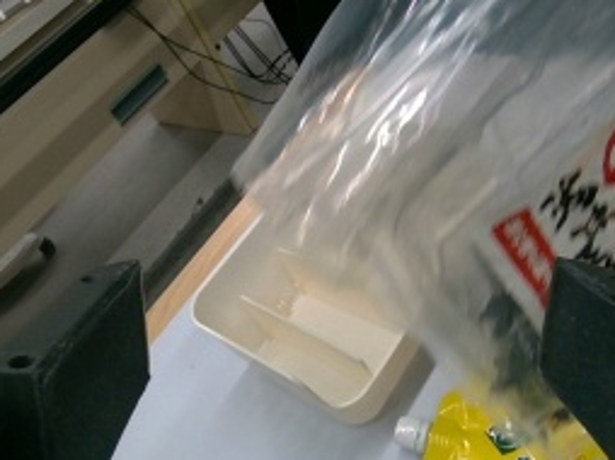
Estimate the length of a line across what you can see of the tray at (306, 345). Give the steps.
True span ≈ 16.0 cm
Opposite edges: (219, 269), (395, 393)
Apparent span = √((395 − 219)² + (393 − 269)²) = 215 px
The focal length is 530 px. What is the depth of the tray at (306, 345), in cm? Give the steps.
Depth = focal length × true span / apparent span = 530 × 16.0 / 215 = 39.4 cm
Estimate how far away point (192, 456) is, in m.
0.417
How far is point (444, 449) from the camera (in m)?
0.331
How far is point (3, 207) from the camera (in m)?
1.337
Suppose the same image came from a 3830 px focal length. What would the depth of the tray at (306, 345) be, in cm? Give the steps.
Depth = focal length × true span / apparent span = 3830 × 16.0 / 215 = 285.0 cm
